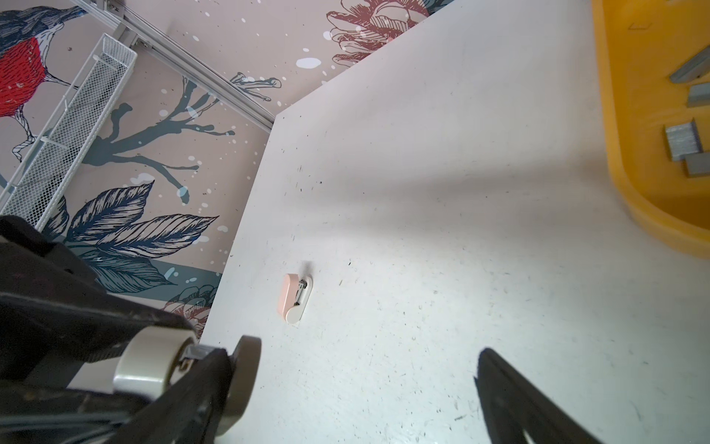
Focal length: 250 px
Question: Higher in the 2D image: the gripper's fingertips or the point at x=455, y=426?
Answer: the gripper's fingertips

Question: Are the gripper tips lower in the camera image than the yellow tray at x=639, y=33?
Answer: yes

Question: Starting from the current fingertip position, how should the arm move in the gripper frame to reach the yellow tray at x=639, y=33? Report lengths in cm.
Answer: right by 23.7; up by 12.2; forward by 18.2

